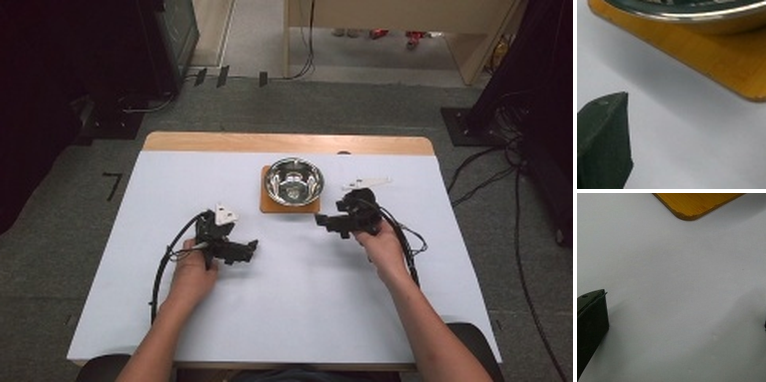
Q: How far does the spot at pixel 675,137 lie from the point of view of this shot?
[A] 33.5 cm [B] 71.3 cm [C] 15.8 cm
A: C
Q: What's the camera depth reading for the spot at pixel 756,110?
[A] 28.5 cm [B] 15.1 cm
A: B
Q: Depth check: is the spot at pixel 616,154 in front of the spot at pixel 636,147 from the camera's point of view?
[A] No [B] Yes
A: B
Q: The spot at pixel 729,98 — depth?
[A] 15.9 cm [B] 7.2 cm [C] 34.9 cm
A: A
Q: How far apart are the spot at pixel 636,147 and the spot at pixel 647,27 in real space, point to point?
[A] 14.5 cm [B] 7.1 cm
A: B
